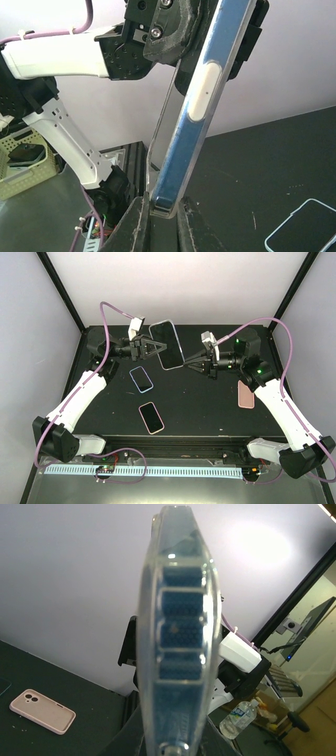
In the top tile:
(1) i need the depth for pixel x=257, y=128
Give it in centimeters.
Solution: 76.3 cm.
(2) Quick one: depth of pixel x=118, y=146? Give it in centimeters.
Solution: 87.1 cm.
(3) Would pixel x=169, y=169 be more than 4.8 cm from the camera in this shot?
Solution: Yes.
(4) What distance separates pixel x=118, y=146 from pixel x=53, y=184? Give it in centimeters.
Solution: 25.0 cm.
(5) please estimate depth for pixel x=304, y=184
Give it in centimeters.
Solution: 55.6 cm.
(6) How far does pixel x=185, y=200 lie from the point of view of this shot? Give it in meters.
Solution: 0.086 m.
